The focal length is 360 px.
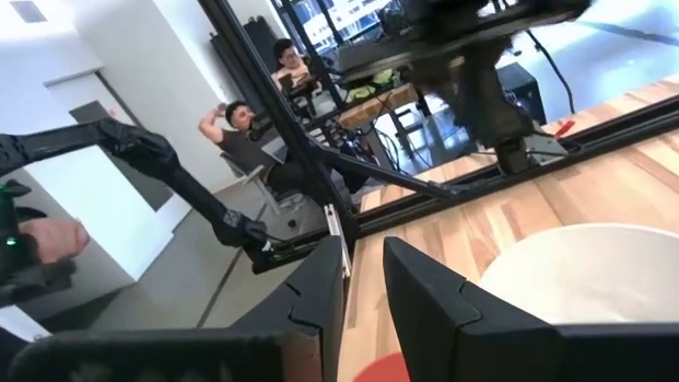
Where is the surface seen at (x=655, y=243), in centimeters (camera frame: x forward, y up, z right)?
(25.2, -3.7, 22.4)

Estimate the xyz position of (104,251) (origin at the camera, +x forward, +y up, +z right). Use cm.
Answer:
(350.2, -59.9, -234.2)

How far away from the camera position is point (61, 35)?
3940 mm

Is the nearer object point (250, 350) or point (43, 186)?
point (250, 350)

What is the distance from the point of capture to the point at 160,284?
3422 mm

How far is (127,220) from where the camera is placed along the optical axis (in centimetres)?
381.6

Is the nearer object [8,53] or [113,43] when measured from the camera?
[8,53]

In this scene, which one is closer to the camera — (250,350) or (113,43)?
(250,350)

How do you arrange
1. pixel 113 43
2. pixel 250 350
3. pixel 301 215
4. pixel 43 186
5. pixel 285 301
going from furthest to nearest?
pixel 113 43 > pixel 43 186 > pixel 301 215 > pixel 285 301 > pixel 250 350

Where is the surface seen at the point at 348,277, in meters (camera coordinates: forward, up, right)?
(0.696, -0.168, 0.017)

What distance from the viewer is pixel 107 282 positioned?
3671mm

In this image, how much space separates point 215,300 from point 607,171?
263.8 centimetres

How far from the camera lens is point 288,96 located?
6.573ft

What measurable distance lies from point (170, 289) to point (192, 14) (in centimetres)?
345.2

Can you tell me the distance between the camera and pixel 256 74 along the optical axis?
64.3cm

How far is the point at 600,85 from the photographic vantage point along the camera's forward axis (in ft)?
8.193

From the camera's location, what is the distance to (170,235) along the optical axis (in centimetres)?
424.3

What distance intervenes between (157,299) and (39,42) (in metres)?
3.025

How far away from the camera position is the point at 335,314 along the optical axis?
0.266 ft

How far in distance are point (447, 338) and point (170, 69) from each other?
4922 millimetres

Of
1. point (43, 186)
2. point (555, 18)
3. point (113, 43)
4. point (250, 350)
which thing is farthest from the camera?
point (113, 43)

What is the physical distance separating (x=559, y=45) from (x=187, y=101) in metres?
4.191

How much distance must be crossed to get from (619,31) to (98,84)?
17.859 feet
